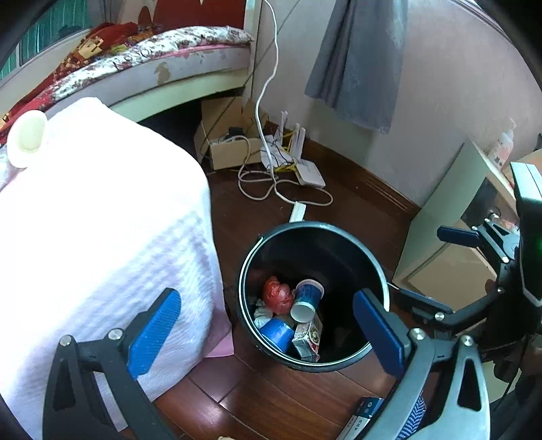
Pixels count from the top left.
<question>Give me the width of the red bag, please. Use a full sentence.</question>
<answer>Side to side, the width of the red bag is about 7.4 centimeters.</answer>
<question>Which has the larger depth value, the red bag or the cardboard box at (228, 155)? Use a full sentence.</question>
<answer>Between the red bag and the cardboard box at (228, 155), the more distant from the lens is the cardboard box.</answer>
<question>Depth to the black bucket, please. Use a full sentence.</question>
<answer>The range from the camera to the black bucket is 40.8 centimeters.</answer>
